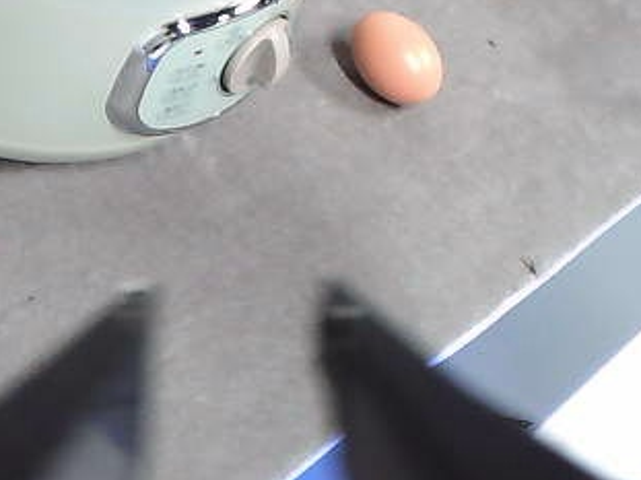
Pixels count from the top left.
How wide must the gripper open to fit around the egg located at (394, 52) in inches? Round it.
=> 2
